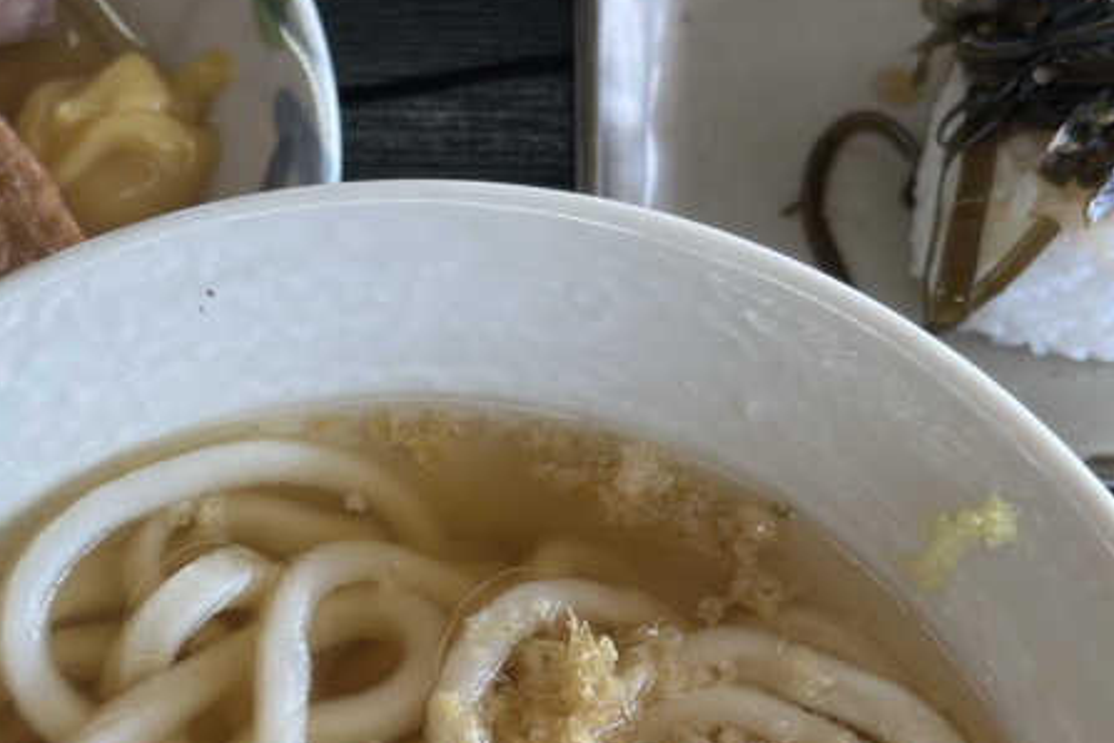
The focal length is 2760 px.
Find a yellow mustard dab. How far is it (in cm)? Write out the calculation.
Pixel: (128, 135)
Endpoints: (43, 163), (233, 78)
Size in pixels = sqrt((233 - 43)**2 + (163 - 78)**2) = 208 px
Actual size ~ 3.1 cm
Distance from the camera = focal length * actual size / size in pixels = 2760 * 3.1 / 208 = 41.1 cm
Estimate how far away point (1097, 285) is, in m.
0.419
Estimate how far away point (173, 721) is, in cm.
35.5
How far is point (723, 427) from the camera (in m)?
0.332
